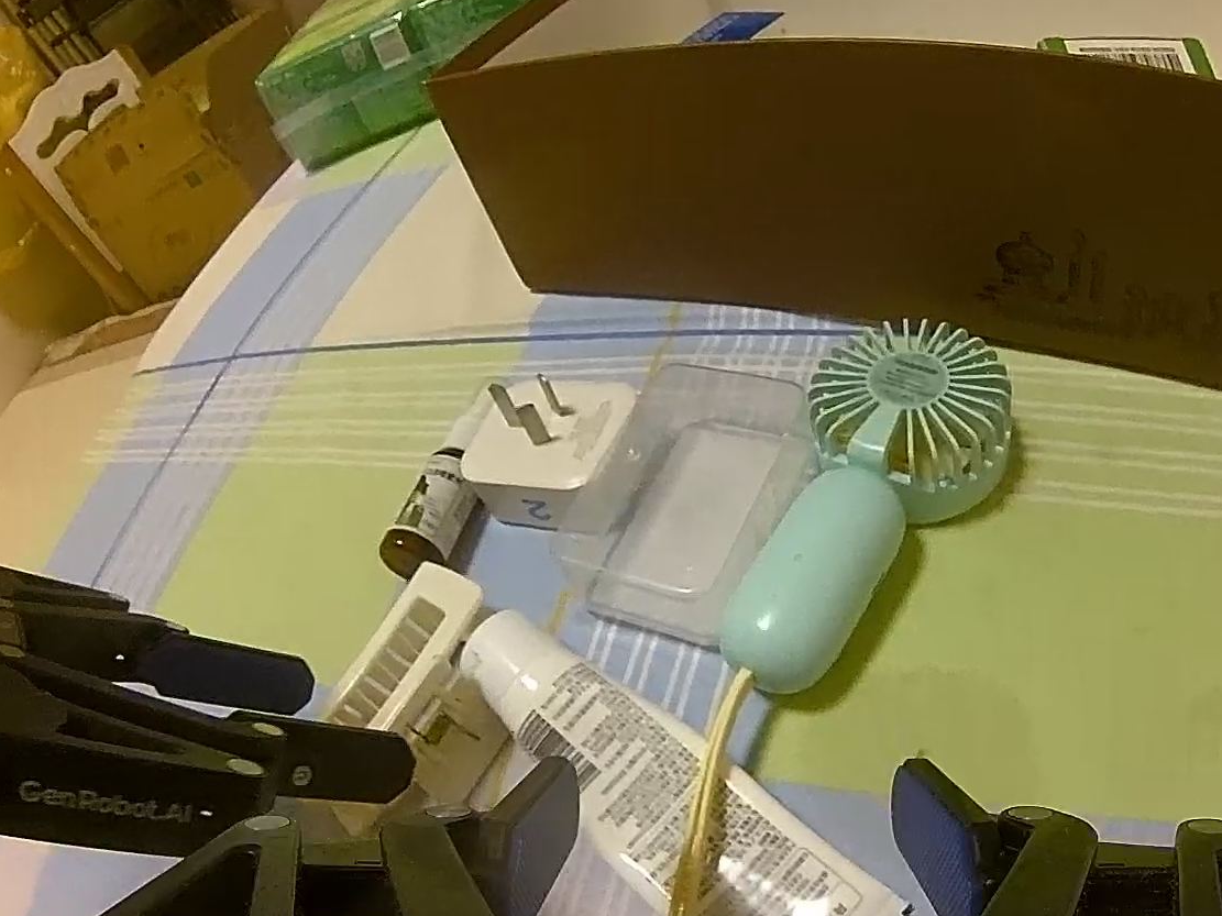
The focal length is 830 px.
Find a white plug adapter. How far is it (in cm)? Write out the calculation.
Pixel: (543, 440)
Endpoints: (513, 524), (567, 381)
Apparent size = √((567 - 513)² + (524 - 381)²) = 153 px
Actual size ≈ 5.4 cm
Distance from the camera = focal length · actual size / apparent size = 830 · 5.4 / 153 = 29.3 cm
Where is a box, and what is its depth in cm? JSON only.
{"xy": [879, 157], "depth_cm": 23.3}
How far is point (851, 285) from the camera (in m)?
0.289
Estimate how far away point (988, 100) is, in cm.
19.9
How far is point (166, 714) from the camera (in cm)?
13.5
